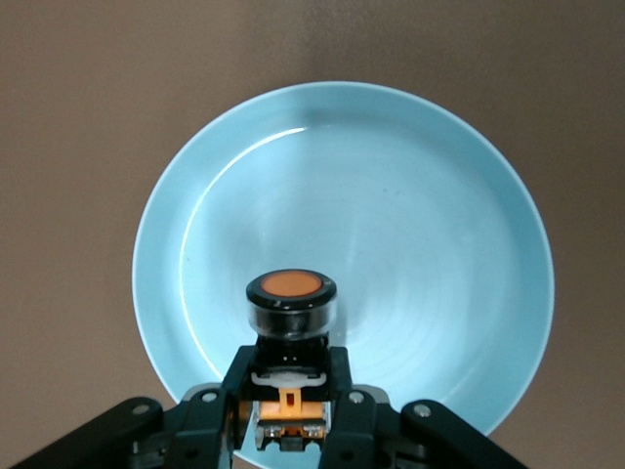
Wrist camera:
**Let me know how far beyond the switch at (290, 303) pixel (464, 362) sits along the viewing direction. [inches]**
With the switch at (290, 303) set to zero depth, pixel (464, 362) sits at 1.6 inches.

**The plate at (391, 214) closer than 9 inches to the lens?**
Yep.

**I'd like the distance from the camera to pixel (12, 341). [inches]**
Seen from the camera, pixel (12, 341) lies at a depth of 8.3 inches.

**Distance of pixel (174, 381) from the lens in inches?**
The range from the camera to pixel (174, 381) is 7.3 inches.

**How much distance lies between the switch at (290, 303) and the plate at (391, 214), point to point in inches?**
Taking depth into account, the switch at (290, 303) and the plate at (391, 214) are 2.5 inches apart.

